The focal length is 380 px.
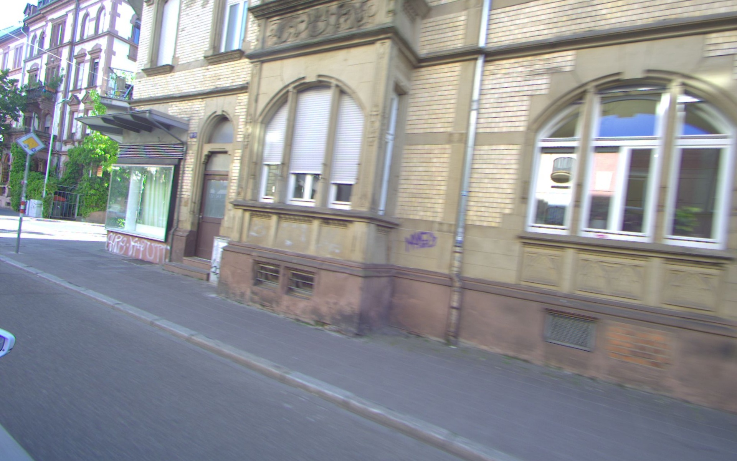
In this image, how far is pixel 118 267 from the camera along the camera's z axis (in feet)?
31.0

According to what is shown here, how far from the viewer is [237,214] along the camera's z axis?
737cm

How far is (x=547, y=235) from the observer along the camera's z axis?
5533 millimetres

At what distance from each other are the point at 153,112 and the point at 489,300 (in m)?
9.02

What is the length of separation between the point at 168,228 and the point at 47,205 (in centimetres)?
2001

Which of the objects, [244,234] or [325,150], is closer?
[325,150]

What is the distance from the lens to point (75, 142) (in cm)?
2735

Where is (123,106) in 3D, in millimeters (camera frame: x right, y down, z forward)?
(-7878, -4135, 12083)

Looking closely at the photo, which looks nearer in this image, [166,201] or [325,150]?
[325,150]

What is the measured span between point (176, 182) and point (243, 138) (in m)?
4.03

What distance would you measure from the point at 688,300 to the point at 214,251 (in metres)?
8.40

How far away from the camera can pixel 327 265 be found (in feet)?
20.1

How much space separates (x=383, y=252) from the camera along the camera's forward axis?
660 cm

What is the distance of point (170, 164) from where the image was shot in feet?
34.3

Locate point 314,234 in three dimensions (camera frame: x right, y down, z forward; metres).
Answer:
(-0.94, -0.09, 6.47)

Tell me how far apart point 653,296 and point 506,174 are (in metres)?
2.50

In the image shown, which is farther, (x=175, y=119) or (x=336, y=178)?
(x=175, y=119)

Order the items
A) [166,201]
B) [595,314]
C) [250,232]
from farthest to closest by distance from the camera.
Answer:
[166,201]
[250,232]
[595,314]

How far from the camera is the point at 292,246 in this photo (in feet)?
22.1

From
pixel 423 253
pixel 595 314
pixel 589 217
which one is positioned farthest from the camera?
pixel 423 253

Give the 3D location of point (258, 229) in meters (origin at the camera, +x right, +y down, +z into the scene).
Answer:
(-2.14, -0.21, 7.21)

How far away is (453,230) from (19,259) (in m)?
9.96

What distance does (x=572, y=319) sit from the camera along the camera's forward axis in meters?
5.35
